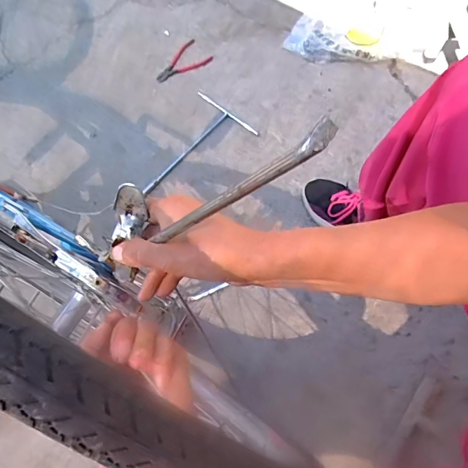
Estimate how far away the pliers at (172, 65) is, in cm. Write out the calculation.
Edges: (194, 39), (157, 81)
Actual span across the line of sight ≈ 14.2 cm
Apparent span = sqrt((194 - 157)^2 + (81 - 39)^2) = 56 px
Focal length ≈ 410 px
Depth = focal length * actual span / apparent span = 410 * 14.2 / 56 = 104.0 cm
